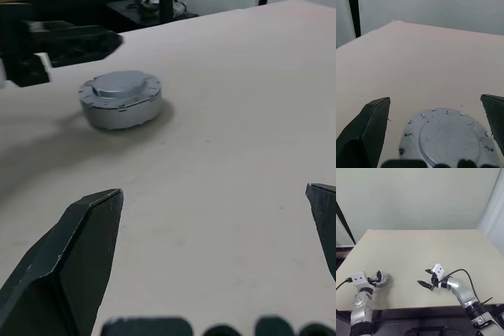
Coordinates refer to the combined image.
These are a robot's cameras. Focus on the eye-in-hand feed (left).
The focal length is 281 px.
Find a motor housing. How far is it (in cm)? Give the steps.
Location: (121, 99)
Opposite edges: (81, 106), (161, 94)
Size in the image = √((161 − 81)² + (106 − 94)²) = 81 px
Physical size ≈ 8.5 cm
Depth = focal length × physical size ÷ size in the image = 281 × 8.5 ÷ 81 = 29.5 cm
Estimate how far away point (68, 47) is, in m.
0.255
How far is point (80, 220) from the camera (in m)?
0.072
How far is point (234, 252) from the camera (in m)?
0.186
